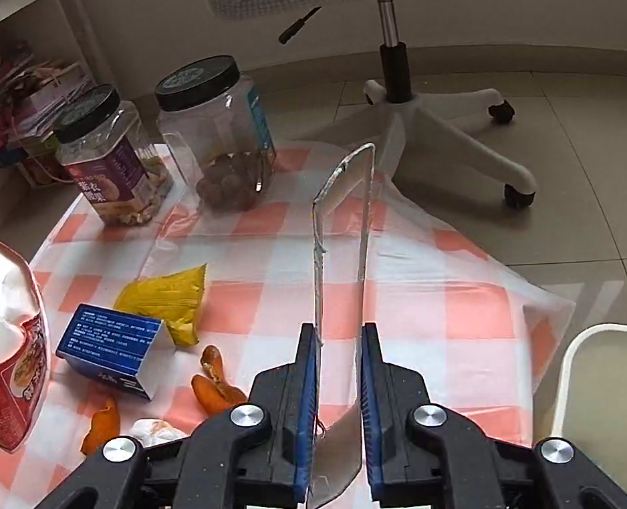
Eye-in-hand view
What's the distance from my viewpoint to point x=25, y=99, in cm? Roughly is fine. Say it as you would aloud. One hundred three centimetres.
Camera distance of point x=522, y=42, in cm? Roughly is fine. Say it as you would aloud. One hundred four centimetres.
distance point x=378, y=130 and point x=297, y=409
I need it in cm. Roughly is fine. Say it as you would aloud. Seventy-eight centimetres.
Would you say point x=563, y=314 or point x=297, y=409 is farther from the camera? Point x=563, y=314.
